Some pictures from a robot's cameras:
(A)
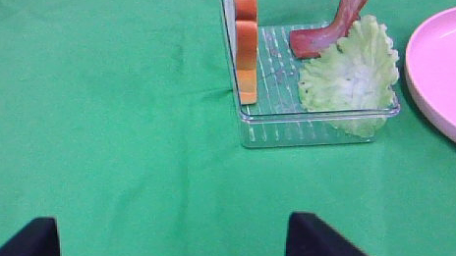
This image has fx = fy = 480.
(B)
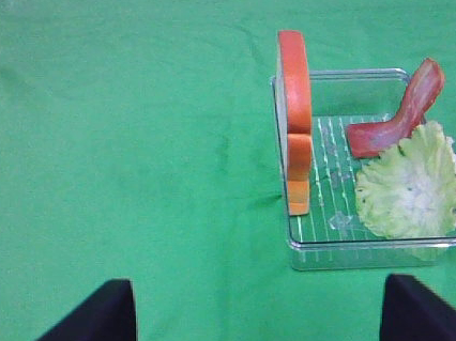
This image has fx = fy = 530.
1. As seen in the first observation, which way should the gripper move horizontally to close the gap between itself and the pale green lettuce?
Right.
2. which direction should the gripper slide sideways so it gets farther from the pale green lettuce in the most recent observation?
Left.
